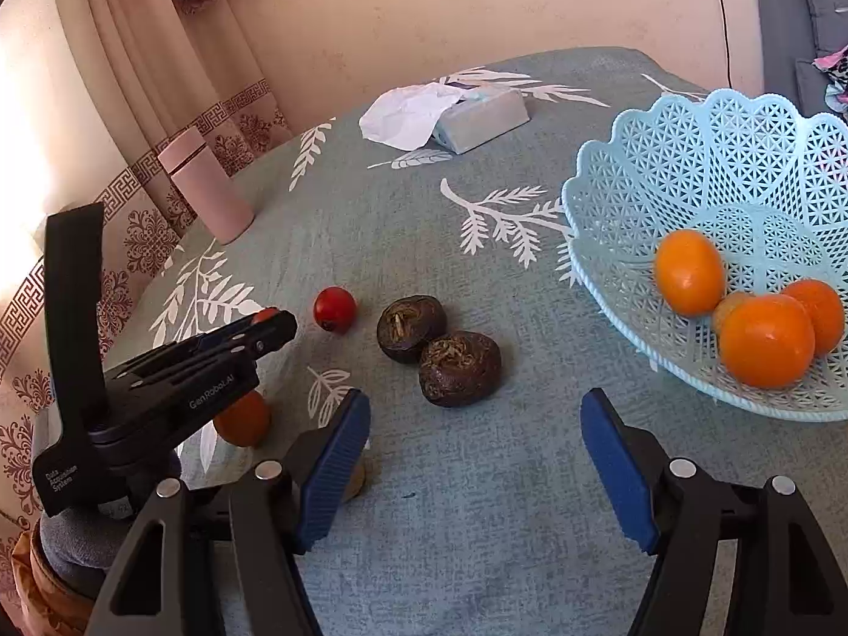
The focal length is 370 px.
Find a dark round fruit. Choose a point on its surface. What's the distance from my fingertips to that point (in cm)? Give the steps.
Where the fingertips would meet: at (474, 404), depth ≈ 12.9 cm
Dark round fruit: at (461, 369), depth ≈ 16.6 cm
Forward = object depth - fingertip depth = 16.6 - 12.9 = 3.7 cm
Right of the fingertips ≈ -0.6 cm
Down from the fingertips ≈ -0.6 cm
Total distance = sqrt(forward^2 + right^2 + down^2) = sqrt(3.7^2 + (-0.6)^2 + (-0.6)^2) = 3.8 cm
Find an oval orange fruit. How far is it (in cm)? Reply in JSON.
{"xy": [689, 276], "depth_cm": 14.5}
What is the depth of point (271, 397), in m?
0.214
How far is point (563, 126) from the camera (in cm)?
32.5
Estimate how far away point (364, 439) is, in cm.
10.7
